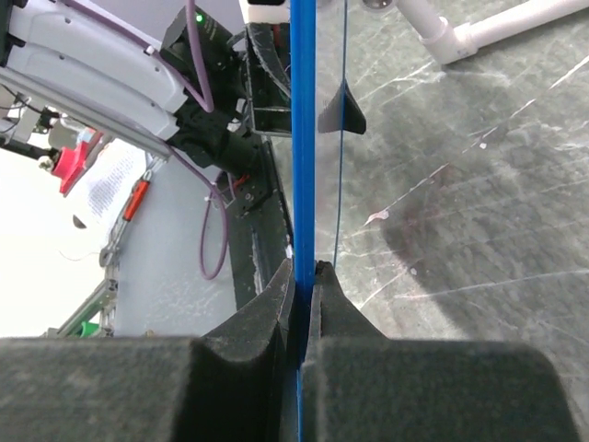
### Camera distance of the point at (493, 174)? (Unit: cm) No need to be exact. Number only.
36

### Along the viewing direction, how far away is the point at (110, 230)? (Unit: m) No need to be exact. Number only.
1.04

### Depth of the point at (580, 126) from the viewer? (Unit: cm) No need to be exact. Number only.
32

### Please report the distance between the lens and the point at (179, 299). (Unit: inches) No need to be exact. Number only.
28

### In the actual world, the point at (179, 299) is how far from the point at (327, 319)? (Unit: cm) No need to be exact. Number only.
65

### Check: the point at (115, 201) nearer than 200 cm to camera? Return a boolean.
True

